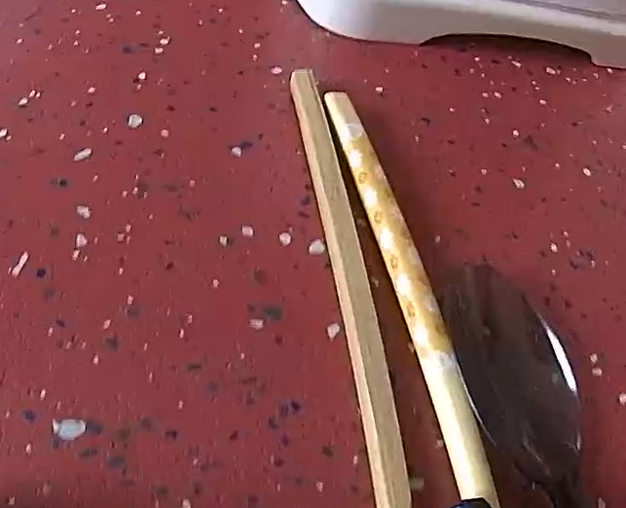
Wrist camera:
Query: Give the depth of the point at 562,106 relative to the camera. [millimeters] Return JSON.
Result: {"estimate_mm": 194}
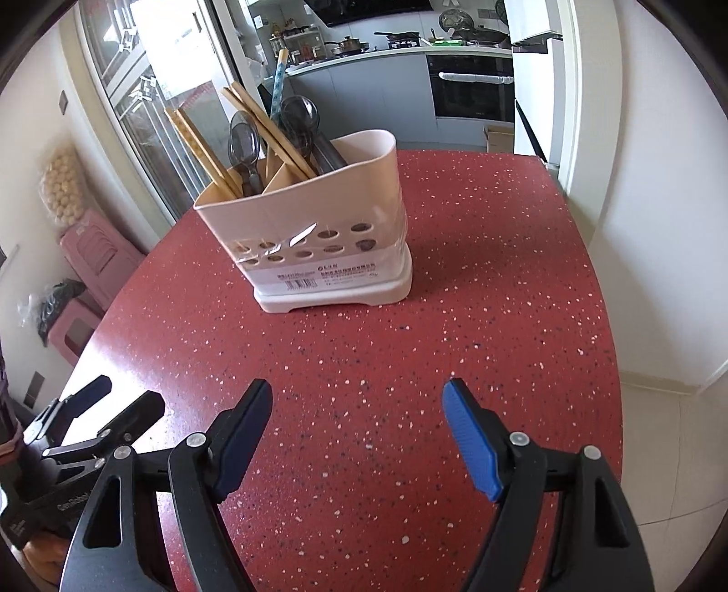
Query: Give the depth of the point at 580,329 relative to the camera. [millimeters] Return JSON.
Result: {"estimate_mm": 180}
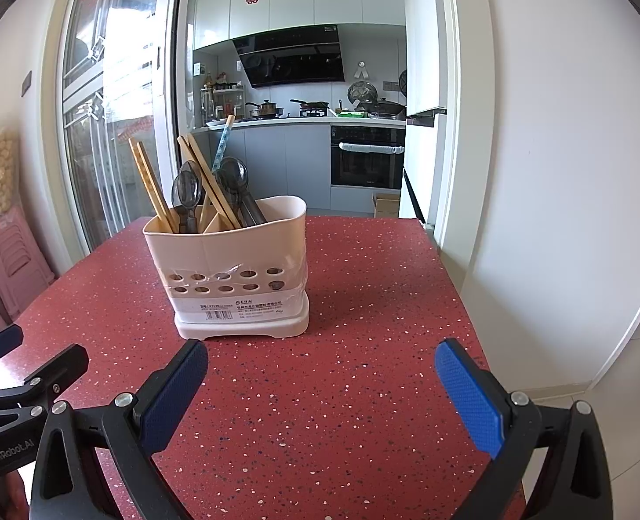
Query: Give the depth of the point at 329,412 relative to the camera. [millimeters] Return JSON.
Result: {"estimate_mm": 198}
